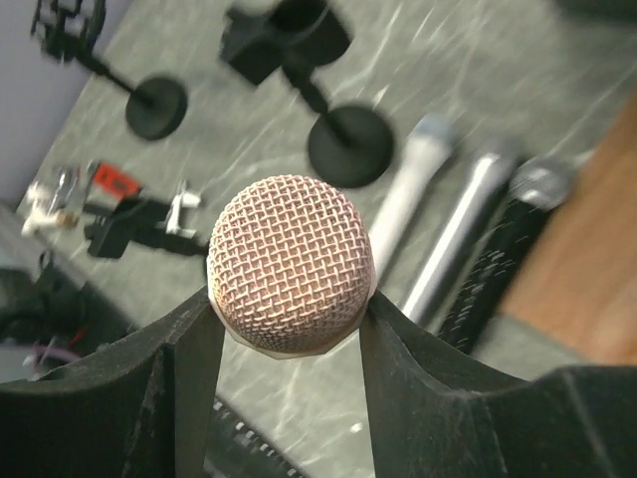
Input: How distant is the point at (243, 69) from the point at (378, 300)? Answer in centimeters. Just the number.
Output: 27.1
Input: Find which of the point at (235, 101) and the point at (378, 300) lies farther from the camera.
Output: point at (235, 101)
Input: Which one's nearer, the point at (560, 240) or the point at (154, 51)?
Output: point at (560, 240)
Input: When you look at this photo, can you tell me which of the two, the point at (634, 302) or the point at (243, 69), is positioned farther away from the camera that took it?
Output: point at (634, 302)
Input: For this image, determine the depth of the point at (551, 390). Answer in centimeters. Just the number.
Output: 3.5
